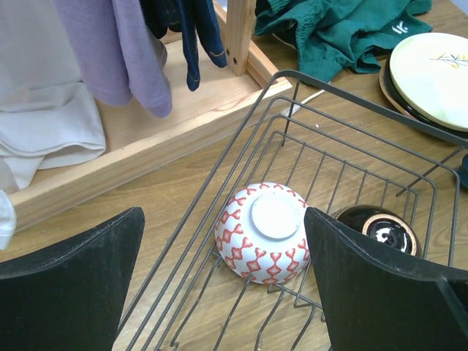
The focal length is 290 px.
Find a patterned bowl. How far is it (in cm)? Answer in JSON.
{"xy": [259, 228], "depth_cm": 27.7}
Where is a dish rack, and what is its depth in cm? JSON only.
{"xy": [191, 303], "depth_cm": 31.5}
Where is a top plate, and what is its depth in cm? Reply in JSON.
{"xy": [429, 61], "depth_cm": 46.4}
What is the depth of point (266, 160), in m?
0.409
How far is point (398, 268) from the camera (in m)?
0.072
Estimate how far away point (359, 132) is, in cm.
44.7
